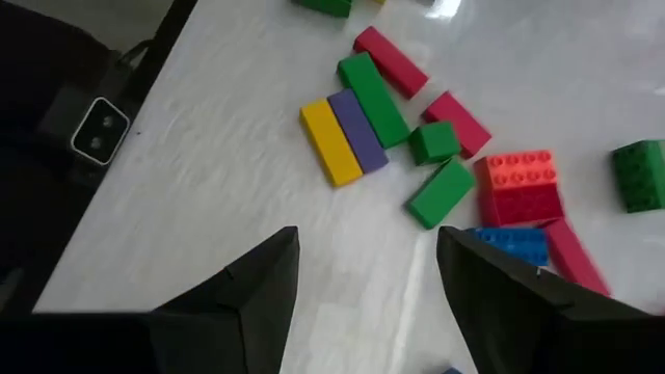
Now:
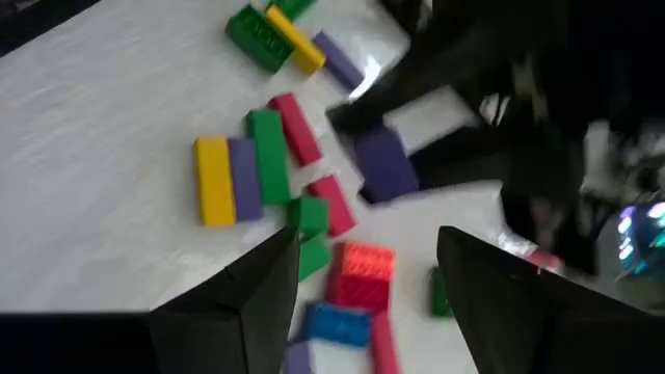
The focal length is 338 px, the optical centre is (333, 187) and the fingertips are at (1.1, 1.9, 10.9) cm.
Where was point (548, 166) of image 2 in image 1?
out of view
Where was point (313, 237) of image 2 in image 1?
[448, 162]
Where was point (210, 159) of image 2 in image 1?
[318, 125]
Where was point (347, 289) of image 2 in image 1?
[505, 205]
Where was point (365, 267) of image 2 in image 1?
[518, 177]
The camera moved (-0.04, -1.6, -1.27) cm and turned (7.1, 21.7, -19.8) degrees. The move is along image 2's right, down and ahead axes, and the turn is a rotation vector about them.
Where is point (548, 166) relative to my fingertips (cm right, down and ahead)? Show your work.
Match in image 1: out of view, so can't triangulate
Depth by eye ≈ 13.2 cm
Right of the camera = (x - centre x) × depth / focal length = (548 - 333) × 13.2 / 338 = 8.4 cm
Down from the camera = (y - centre y) × depth / focal length = (166 - 187) × 13.2 / 338 = -0.8 cm
Offset = (right, down, depth) - fingertips = (8.4, -0.8, 13.2) - (1.1, 1.9, 10.9) = (7.3, -2.7, 2.3) cm
Between the fingers? no
